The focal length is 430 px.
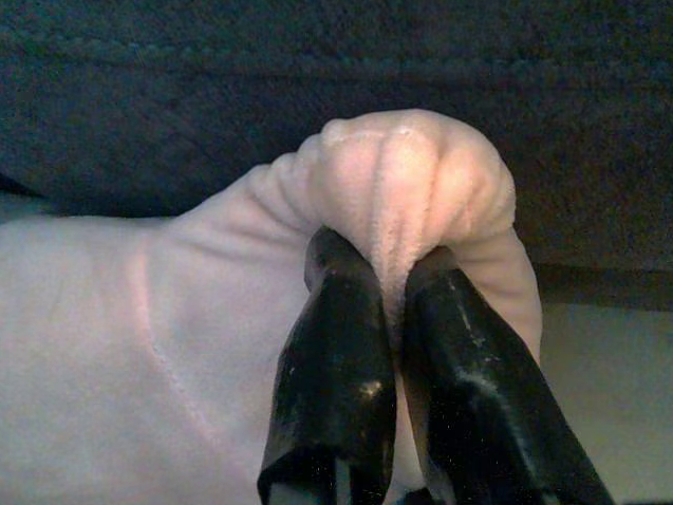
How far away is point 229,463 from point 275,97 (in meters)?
0.098

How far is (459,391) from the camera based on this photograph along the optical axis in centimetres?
5.8

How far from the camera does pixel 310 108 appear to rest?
96 mm

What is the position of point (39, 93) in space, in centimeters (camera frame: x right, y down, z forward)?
(-7.8, -4.2, 11.1)

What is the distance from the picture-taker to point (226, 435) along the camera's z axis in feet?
0.390

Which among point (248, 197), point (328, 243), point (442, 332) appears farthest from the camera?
point (248, 197)

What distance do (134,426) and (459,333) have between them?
0.108 meters

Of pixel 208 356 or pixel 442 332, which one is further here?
pixel 208 356

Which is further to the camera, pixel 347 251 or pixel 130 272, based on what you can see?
pixel 130 272

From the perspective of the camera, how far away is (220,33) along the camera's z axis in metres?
0.087

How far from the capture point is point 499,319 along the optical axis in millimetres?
65

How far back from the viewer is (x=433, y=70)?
0.270ft

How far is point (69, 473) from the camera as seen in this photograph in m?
0.137

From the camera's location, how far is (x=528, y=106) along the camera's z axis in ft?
0.284

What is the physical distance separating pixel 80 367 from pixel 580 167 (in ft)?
0.478

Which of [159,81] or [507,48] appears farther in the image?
[159,81]

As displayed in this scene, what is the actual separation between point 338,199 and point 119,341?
8.2 centimetres

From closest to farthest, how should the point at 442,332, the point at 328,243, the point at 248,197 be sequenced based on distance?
the point at 442,332 → the point at 328,243 → the point at 248,197

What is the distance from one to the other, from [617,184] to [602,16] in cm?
4.9

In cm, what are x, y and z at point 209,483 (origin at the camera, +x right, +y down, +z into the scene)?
(-3.7, 6.7, 12.6)

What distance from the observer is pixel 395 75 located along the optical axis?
0.085 meters

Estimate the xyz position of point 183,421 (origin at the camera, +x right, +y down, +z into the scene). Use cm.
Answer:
(-4.3, 4.8, 12.2)

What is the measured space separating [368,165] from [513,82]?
0.109ft
